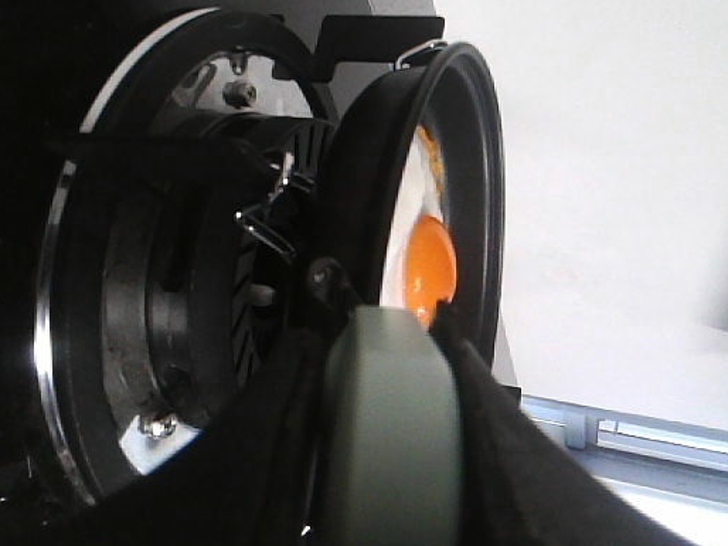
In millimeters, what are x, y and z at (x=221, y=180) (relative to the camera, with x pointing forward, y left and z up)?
(149, 31, 20)

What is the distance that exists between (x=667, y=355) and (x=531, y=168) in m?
0.43

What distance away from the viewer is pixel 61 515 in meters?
0.20

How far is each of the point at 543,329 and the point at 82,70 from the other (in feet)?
2.73

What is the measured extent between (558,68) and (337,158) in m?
0.36

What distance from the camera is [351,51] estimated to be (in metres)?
0.27

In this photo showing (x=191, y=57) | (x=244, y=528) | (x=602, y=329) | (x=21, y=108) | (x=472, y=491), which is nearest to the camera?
(x=244, y=528)

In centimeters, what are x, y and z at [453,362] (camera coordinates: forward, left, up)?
(11.0, -1.4, -1.4)

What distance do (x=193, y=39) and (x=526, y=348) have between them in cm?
87.8

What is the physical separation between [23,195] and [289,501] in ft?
0.39

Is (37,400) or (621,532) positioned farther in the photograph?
(37,400)

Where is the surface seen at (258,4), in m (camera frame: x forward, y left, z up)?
(0.260, 0.040, 0.102)

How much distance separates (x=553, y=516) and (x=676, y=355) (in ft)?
3.00

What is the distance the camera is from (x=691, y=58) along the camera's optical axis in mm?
449

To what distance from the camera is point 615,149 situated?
21.95 inches

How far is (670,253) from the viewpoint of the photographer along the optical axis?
679mm

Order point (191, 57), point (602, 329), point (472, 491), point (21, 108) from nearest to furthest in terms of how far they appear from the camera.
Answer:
point (472, 491) < point (21, 108) < point (191, 57) < point (602, 329)

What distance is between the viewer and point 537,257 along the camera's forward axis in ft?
2.49

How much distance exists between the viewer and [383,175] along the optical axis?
0.546ft

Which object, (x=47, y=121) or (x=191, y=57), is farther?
(x=191, y=57)

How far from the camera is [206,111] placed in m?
0.21

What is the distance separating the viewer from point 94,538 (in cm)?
6.3
